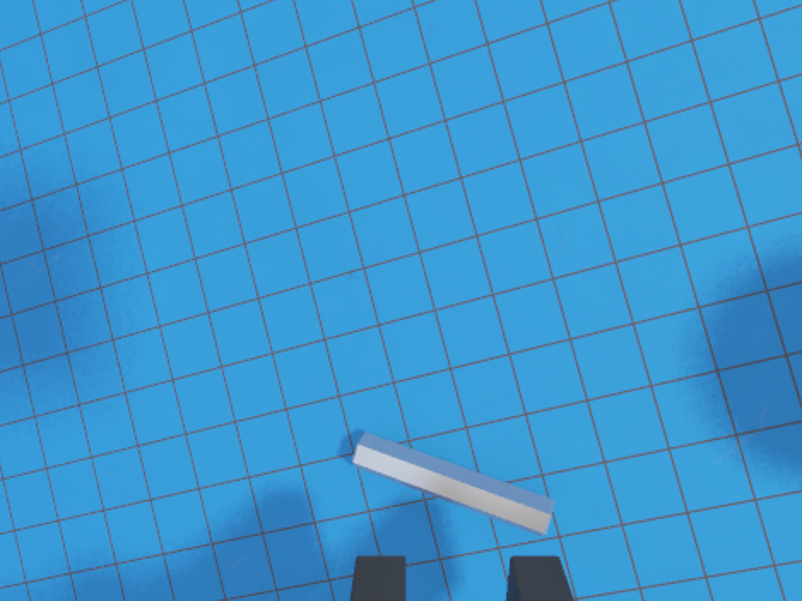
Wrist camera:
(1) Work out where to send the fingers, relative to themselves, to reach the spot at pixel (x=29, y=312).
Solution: Left by 9.0 centimetres / up by 1.6 centimetres / forward by 6.3 centimetres
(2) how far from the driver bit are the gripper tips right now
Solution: 2.5 centimetres
